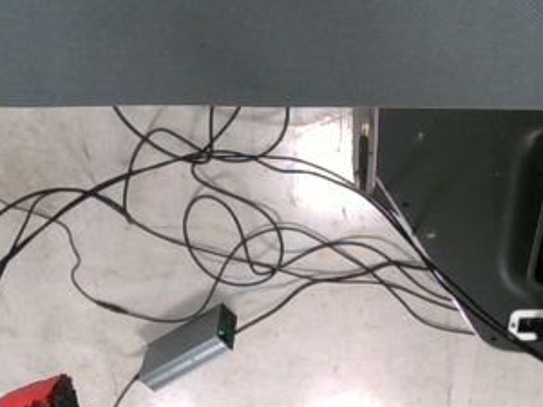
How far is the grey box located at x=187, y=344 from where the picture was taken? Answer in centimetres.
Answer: 138.5 cm
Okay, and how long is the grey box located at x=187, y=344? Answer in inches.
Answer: 8.9 in
